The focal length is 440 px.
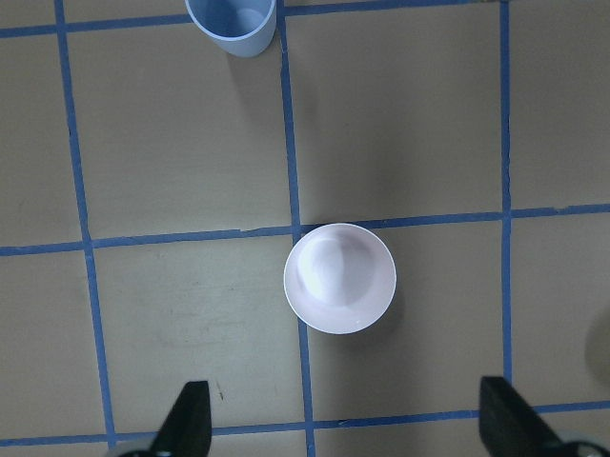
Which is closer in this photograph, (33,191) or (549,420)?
(33,191)

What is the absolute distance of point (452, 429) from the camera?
53.0 centimetres

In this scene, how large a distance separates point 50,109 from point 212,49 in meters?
0.190

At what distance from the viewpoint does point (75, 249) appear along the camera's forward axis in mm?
505

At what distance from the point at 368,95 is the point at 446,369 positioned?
0.330 meters

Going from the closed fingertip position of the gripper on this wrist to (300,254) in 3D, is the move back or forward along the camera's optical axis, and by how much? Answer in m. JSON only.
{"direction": "forward", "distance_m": 0.331}

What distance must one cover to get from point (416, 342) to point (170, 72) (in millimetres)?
413

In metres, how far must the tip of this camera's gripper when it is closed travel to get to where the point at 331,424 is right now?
0.409

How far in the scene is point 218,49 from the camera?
47.9cm

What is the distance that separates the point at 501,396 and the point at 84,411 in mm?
540

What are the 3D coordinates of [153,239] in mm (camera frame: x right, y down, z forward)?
(-175, 10, 503)

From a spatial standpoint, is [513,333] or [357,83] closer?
[357,83]

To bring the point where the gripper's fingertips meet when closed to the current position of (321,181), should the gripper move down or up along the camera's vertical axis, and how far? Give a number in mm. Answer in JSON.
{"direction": "up", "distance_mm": 112}

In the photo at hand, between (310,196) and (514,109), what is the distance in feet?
0.801

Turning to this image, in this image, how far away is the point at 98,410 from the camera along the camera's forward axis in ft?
1.731

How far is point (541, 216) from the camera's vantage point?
500 millimetres

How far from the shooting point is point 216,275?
1.669ft

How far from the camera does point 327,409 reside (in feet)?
1.730

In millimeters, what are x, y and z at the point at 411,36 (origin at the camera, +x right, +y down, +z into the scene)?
(112, -210, 477)

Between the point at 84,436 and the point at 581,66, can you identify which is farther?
the point at 84,436

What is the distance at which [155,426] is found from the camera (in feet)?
1.738

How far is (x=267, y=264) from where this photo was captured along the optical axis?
1.664 feet

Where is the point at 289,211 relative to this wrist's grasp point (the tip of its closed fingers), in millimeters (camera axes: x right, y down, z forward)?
(-33, -78, 340)

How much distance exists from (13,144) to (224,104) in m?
0.240

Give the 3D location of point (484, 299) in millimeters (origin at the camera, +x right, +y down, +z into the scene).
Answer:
(205, 80, 511)
